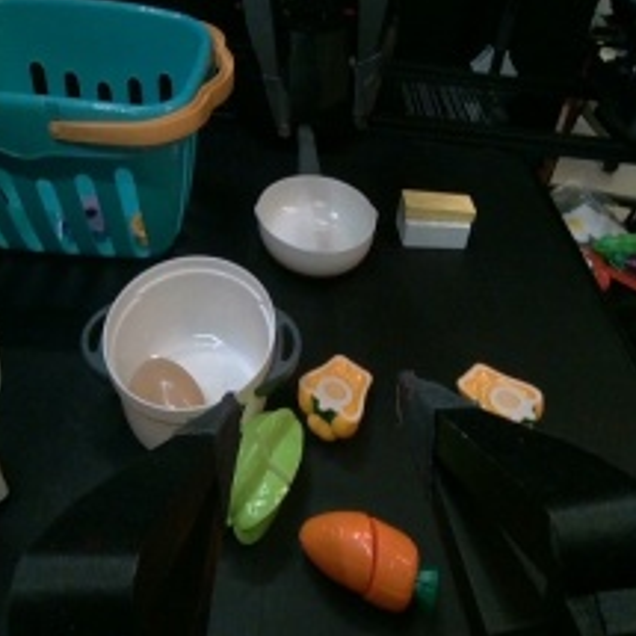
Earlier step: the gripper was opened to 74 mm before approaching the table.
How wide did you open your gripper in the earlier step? 74 mm
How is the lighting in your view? Rather dim
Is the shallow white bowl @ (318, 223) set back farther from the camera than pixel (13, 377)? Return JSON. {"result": true}
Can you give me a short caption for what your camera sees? Toy vegetables, a toy pot and a toy pan sit on a black table beside a teal basket.
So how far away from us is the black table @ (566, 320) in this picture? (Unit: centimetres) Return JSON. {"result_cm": 40.6}
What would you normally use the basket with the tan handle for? It is used for holding and carrying things.
